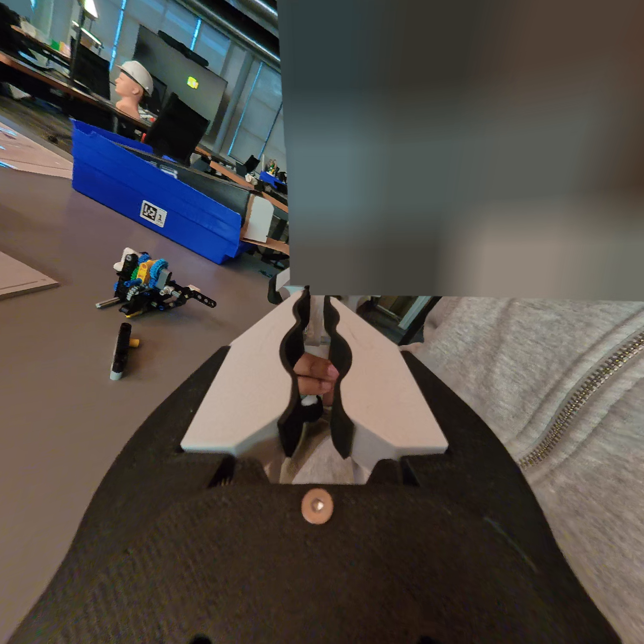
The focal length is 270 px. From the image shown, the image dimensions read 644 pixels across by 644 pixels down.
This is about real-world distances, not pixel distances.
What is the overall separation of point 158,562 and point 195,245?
522 mm

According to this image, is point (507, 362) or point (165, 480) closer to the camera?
point (165, 480)

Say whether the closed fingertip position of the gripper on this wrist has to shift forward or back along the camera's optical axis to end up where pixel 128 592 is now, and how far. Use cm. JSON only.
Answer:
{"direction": "back", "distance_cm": 11.2}

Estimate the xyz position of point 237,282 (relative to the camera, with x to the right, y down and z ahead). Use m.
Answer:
(-0.151, -0.071, 0.485)

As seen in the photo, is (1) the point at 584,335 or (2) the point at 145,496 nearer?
(2) the point at 145,496

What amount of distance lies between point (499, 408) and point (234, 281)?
1.407ft

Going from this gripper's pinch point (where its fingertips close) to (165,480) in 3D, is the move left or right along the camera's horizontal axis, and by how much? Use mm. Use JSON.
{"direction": "left", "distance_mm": 33}

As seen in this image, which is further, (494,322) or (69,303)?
(69,303)

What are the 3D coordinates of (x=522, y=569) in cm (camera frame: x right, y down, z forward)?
(3.2, 3.9, 4.3)

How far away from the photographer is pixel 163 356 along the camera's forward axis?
0.250 m

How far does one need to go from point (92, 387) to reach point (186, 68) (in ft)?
22.785

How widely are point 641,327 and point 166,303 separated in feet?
1.242

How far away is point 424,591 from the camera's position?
41mm

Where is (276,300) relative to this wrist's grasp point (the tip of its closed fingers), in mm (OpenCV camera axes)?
(-40, -5, 85)

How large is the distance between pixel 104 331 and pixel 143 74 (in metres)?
3.152

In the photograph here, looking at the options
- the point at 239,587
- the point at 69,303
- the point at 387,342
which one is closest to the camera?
the point at 239,587

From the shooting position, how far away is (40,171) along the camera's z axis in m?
0.445

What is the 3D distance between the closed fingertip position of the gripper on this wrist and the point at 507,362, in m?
0.144

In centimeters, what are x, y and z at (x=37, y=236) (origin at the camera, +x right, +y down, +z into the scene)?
(-31.7, -9.5, 30.1)

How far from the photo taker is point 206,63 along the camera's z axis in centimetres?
487.6

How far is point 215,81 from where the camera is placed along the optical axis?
4.963m

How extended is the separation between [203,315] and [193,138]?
8.651ft

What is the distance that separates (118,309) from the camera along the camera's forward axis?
0.269m

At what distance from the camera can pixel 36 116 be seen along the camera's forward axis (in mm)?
3263

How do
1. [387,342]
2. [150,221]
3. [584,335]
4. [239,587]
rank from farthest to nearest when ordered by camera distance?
[150,221] > [584,335] > [387,342] > [239,587]

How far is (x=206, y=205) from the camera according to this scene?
1.486 ft

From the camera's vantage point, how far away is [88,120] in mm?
1987
